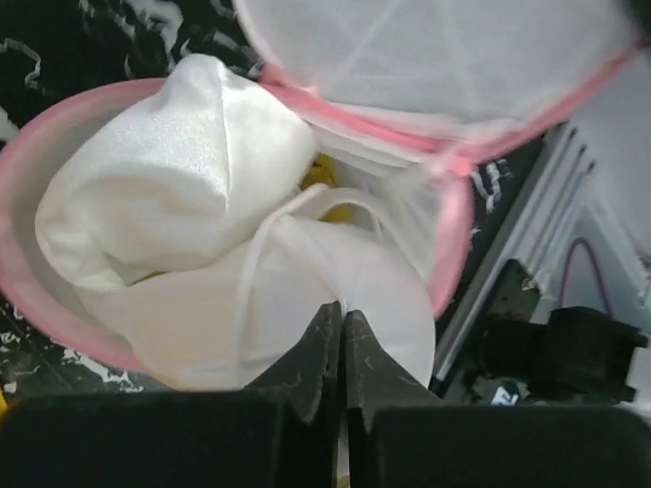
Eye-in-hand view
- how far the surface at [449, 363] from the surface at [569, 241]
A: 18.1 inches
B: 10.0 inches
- B
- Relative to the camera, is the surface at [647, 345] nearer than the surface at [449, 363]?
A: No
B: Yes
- B
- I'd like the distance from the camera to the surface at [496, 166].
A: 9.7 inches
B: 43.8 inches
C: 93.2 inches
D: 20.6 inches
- D
